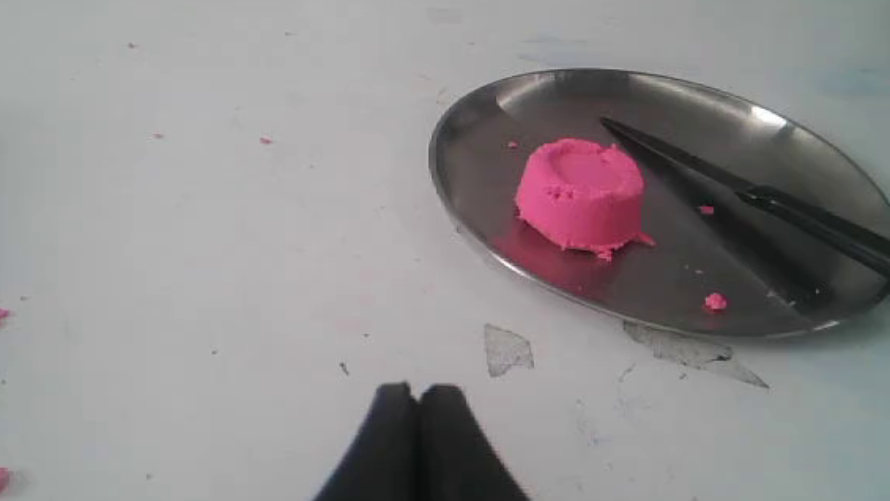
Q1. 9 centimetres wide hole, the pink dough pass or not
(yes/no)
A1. yes

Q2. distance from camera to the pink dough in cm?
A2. 37.8

